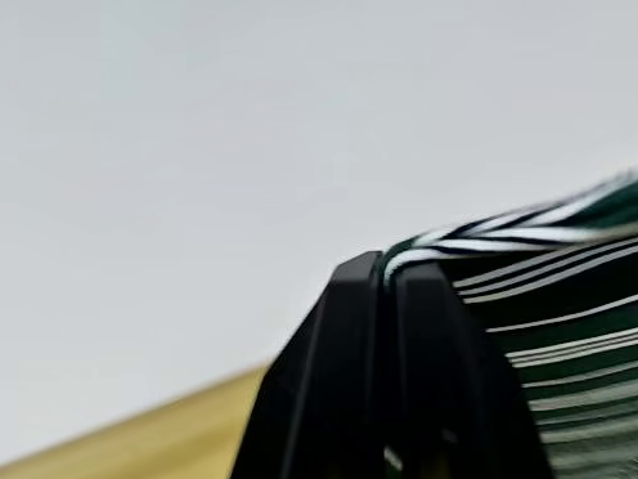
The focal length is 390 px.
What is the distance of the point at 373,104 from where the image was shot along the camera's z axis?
0.421 meters

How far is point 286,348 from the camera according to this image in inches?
2.72

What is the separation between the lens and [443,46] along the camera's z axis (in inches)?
15.90

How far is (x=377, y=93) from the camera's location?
41.7cm

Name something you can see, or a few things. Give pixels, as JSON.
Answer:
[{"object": "T-shirt", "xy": [605, 303]}]

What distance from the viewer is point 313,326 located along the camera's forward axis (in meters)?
0.071
